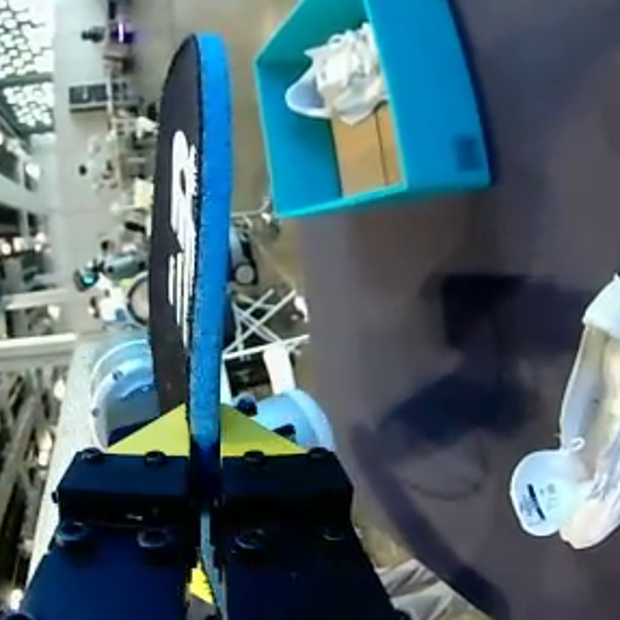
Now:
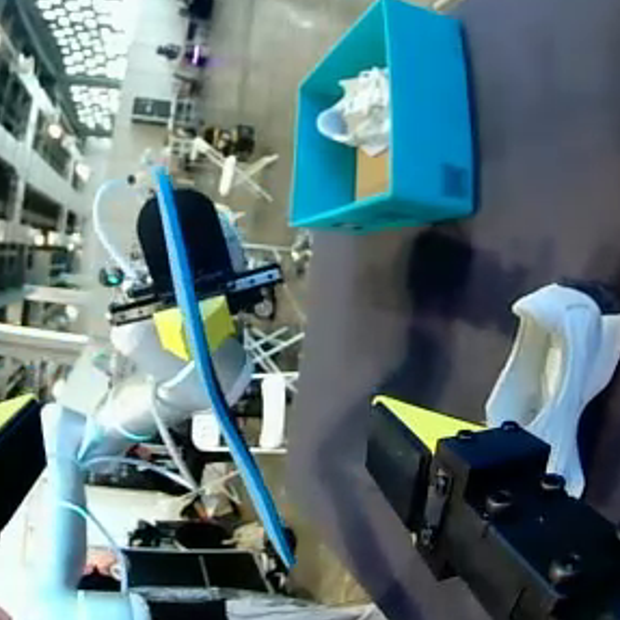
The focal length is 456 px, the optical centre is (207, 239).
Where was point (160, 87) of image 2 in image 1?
[92, 71]
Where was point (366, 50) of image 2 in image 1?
[332, 13]
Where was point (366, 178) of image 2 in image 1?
[347, 149]
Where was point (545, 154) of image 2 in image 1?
[571, 114]
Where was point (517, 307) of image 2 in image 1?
[586, 318]
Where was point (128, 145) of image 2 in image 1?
[72, 136]
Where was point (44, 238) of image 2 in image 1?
[10, 246]
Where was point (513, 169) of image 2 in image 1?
[532, 132]
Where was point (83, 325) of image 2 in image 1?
[67, 322]
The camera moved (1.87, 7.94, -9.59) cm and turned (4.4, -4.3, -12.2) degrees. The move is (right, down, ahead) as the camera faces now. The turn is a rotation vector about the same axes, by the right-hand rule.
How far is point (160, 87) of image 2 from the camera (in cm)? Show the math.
In image 1: (92, 71)
Lens distortion: too large to triangulate
Estimated depth: about 706.9 cm
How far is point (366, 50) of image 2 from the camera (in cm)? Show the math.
In image 1: (332, 13)
Lens distortion: too large to triangulate
Estimated depth: about 68.5 cm
